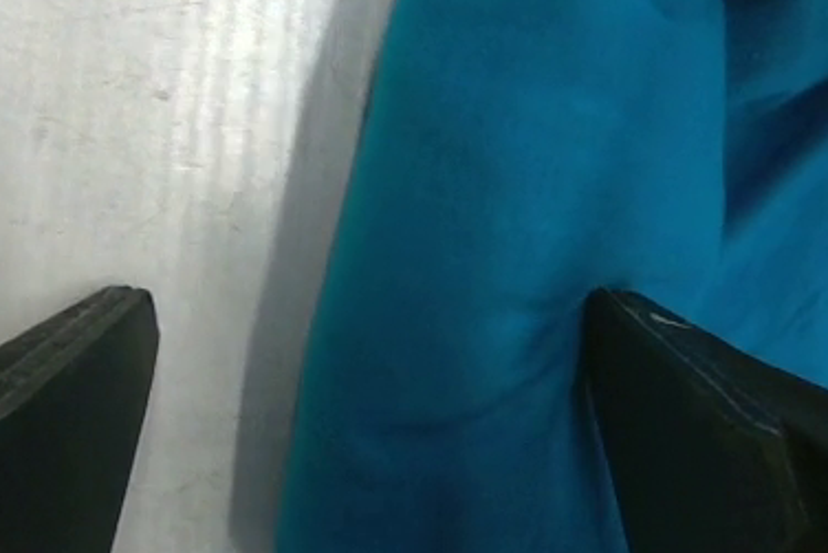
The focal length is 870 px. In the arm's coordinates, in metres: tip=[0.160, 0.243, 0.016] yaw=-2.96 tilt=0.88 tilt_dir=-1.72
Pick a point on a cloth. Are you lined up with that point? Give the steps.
Cloth: at (778, 159)
Where the gripper would land if lowered vertically: (352, 298)
Gap right in the image ~ 0.097 m
Gap up in the image ~ 0.024 m
Image right, in the arm's axes = (cos(yaw), sin(yaw)) = (cos(-2.96), sin(-2.96)) = (-0.984, -0.181)
Image up, in the arm's axes = (-sin(yaw), cos(yaw)) = (0.181, -0.984)
Move = gap right * image right + gap up * image up = 0.097 * (-0.984, -0.181) + 0.024 * (0.181, -0.984) = (-0.091, -0.041) m
Target = tip + move = (0.160, 0.243) + (-0.091, -0.041) = (0.069, 0.202) m
Distance to move = sqrt((-0.091)**2 + (-0.041)**2) = 0.100 m
Lined up (within 0.02 m)? 0.100 >= 0.02, so no
